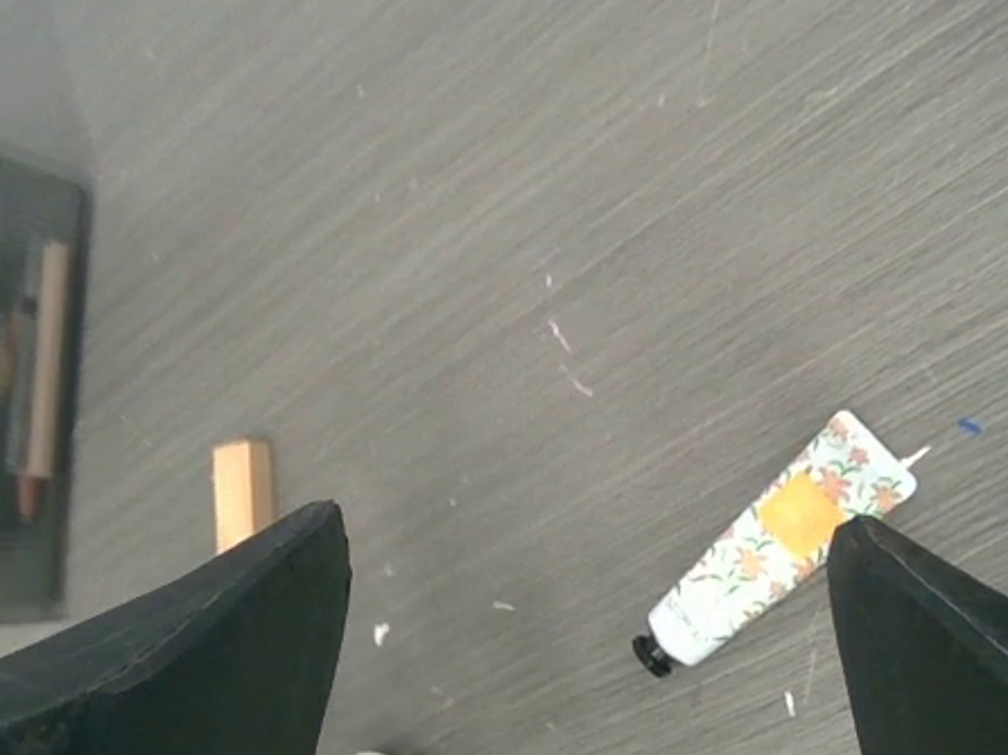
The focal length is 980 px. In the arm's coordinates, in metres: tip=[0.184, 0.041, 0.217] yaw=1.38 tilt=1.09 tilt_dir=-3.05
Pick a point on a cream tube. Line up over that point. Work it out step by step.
Cream tube: at (846, 480)
Where the gripper would land: (877, 550)
Offset right in the image ≈ -0.008 m
Offset up in the image ≈ 0.024 m
Image right, in the arm's axes = (cos(yaw), sin(yaw)) = (cos(1.38), sin(1.38)) = (0.190, 0.982)
Image up, in the arm's axes = (-sin(yaw), cos(yaw)) = (-0.982, 0.190)
Move = offset right × image right + offset up × image up = -0.008 × (0.190, 0.982) + 0.024 × (-0.982, 0.190) = (-0.025, -0.003) m
Goal = tip + move = (0.184, 0.041) + (-0.025, -0.003) = (0.159, 0.038) m
Distance to move = √((-0.025)² + (-0.003)²) = 0.025 m
Lined up to begin with (within 0.02 m)? 0.025 ≥ 0.02, so no
